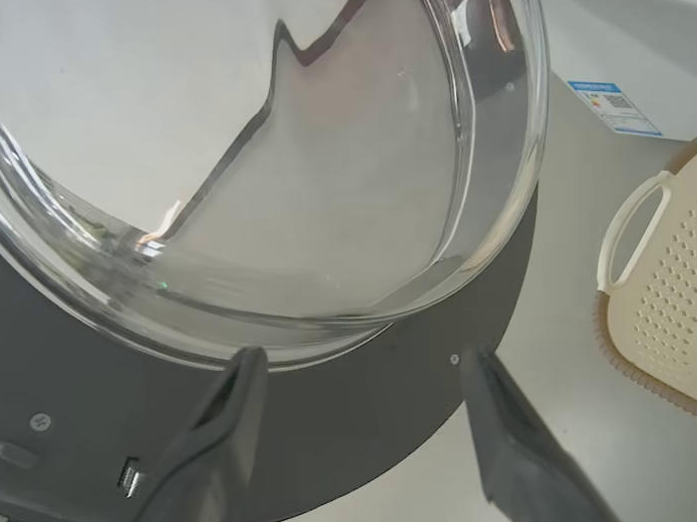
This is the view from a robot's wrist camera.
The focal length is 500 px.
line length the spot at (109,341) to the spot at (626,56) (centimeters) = 47.8
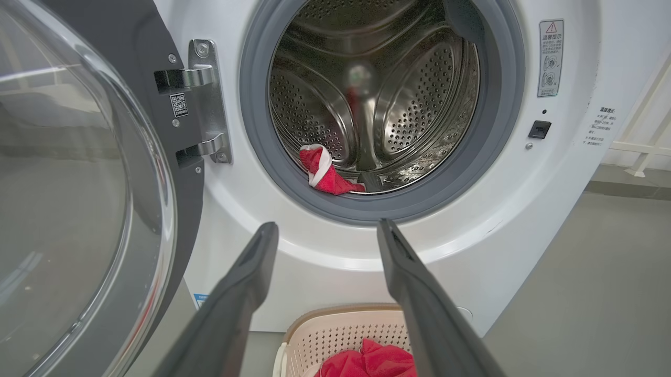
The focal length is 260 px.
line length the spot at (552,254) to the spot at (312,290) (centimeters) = 76.4
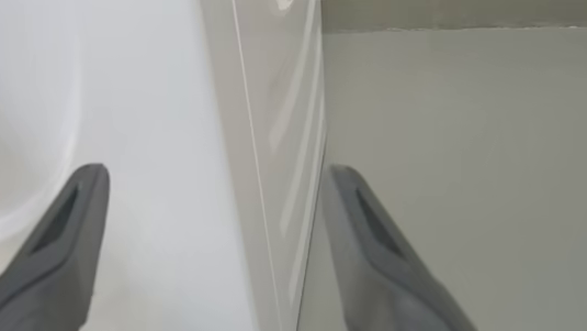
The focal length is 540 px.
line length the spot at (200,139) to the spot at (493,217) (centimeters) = 46.1
